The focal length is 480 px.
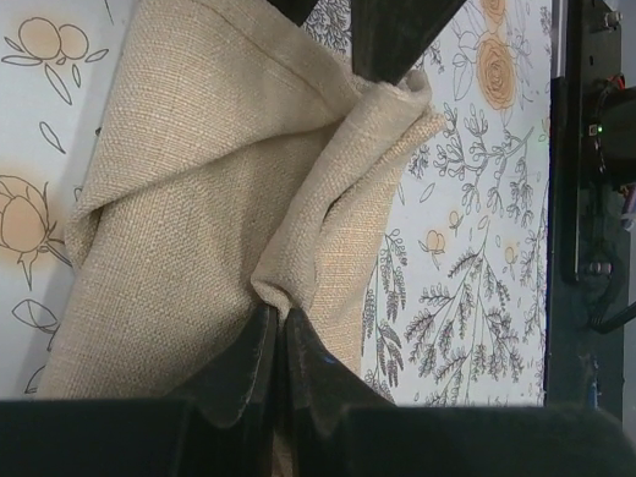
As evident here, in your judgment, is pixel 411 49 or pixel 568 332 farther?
pixel 568 332

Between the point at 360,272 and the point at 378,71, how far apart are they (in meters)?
0.067

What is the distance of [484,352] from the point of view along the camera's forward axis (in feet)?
0.804

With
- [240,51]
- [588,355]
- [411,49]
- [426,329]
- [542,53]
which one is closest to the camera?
[411,49]

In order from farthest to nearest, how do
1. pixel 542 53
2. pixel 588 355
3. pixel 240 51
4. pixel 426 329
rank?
pixel 588 355, pixel 542 53, pixel 426 329, pixel 240 51

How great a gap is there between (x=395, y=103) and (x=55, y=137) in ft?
0.302

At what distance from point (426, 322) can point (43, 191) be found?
0.160 m

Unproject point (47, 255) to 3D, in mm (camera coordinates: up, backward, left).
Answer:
(-4, -114, 67)

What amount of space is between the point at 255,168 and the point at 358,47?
0.174 ft

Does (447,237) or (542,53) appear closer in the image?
(447,237)

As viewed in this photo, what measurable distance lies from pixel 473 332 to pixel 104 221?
0.185m

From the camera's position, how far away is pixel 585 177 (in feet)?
1.050

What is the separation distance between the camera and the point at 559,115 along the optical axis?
317 millimetres

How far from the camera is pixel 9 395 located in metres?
0.106

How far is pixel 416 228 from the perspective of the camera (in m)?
0.212

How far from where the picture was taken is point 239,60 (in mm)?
132

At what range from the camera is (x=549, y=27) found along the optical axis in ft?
1.016

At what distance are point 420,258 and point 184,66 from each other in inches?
5.15

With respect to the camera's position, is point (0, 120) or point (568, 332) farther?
point (568, 332)

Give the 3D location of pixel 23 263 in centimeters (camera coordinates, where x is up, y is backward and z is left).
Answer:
(-0.6, -11.0, 7.1)

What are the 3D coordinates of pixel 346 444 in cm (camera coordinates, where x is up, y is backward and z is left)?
(-1.8, -4.1, -0.3)

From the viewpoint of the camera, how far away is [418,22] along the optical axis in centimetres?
10.4

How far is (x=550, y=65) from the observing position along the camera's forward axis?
1.022 feet
